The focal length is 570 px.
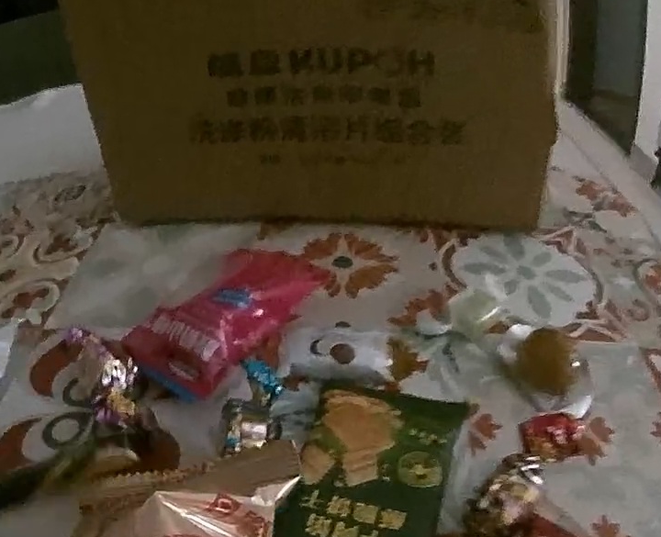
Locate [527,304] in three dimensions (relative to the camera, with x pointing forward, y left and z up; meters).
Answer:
(0.249, -0.090, -0.011)

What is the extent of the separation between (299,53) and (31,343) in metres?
0.180

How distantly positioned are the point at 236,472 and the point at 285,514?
3.6 cm

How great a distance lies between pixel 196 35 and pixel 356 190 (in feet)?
0.354

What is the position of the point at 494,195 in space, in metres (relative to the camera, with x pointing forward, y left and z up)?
(0.283, -0.084, 0.040)

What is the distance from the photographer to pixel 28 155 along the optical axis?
447mm

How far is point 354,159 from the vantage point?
27.8 centimetres

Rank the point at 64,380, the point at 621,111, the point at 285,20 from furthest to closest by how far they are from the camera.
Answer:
1. the point at 621,111
2. the point at 285,20
3. the point at 64,380

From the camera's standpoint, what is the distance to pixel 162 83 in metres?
0.258

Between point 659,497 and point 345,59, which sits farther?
point 345,59

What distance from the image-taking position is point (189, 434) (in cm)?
18.4

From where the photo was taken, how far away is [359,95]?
0.846 ft

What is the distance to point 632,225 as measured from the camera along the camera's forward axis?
1.054 ft

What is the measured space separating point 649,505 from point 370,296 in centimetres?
14.3

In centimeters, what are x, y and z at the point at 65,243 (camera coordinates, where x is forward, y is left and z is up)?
(30.1, 14.9, 1.9)

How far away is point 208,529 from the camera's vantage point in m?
0.100

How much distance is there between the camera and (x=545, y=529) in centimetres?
13.9

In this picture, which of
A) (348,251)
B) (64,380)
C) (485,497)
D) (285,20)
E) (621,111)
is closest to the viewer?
(485,497)

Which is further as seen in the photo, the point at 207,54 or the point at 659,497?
the point at 207,54

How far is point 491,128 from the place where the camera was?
10.26 inches

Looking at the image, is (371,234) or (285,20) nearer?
(285,20)

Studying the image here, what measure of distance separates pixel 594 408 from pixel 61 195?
342 mm

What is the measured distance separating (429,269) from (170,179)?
0.453 feet
